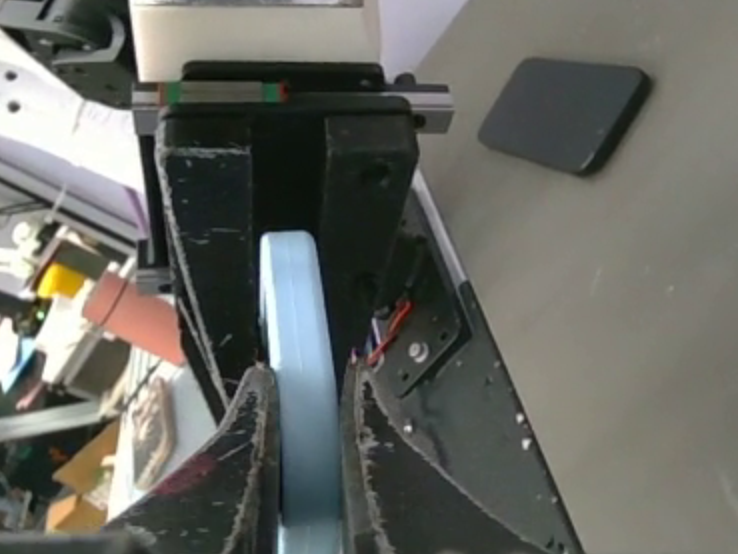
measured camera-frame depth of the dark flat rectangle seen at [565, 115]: 50.1 cm
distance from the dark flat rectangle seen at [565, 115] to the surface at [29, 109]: 33.2 cm
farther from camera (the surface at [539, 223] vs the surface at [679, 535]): the surface at [539, 223]
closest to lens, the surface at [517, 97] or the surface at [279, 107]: the surface at [279, 107]
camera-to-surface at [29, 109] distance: 46.5 cm
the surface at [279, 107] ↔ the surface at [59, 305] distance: 139.4 cm
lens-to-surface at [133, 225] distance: 86.1 cm
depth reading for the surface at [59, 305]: 145.4 cm
